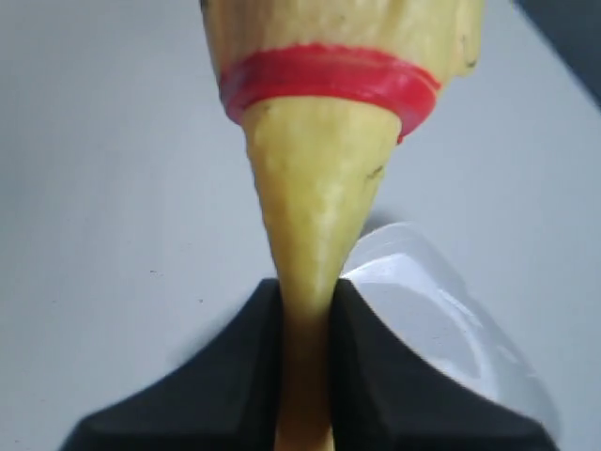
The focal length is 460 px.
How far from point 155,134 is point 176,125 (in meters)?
0.02

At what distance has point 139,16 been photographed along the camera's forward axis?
0.40 metres

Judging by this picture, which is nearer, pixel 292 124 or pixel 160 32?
pixel 292 124

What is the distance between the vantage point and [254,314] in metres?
0.09

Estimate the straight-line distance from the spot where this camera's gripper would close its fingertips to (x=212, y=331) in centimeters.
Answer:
25.0

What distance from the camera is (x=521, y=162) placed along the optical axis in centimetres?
42.5

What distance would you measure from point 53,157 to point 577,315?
45.3cm

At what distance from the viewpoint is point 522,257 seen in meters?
0.41

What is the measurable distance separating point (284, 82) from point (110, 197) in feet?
0.98

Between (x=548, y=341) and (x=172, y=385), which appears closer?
(x=172, y=385)

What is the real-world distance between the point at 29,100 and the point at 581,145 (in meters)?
0.48

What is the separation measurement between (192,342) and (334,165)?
0.29 meters

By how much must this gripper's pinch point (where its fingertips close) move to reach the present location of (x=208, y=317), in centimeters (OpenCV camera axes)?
(-7.1, 5.1, 23.5)

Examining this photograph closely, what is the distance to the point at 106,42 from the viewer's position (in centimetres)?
38.8

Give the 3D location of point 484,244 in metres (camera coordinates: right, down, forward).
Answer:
(0.159, 0.033, 0.401)

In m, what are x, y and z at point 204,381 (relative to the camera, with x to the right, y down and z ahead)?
(-0.014, 0.026, 0.068)

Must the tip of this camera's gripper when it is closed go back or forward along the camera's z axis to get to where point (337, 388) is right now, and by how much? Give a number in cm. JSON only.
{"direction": "back", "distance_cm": 2.4}

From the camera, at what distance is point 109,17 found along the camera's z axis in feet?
1.29

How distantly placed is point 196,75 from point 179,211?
11.9cm

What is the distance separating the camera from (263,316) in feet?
0.31

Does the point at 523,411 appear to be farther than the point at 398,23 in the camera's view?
Yes

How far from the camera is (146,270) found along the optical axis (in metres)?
0.35

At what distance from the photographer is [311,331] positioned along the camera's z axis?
10.5 centimetres

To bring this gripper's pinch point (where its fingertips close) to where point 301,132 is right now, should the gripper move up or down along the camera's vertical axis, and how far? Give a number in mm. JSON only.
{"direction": "up", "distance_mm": 50}

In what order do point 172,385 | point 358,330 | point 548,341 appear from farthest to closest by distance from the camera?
point 548,341 → point 358,330 → point 172,385

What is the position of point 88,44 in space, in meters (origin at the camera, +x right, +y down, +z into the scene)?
(-0.174, -0.133, 0.386)

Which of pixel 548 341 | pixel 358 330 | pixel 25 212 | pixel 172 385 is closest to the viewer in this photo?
pixel 172 385
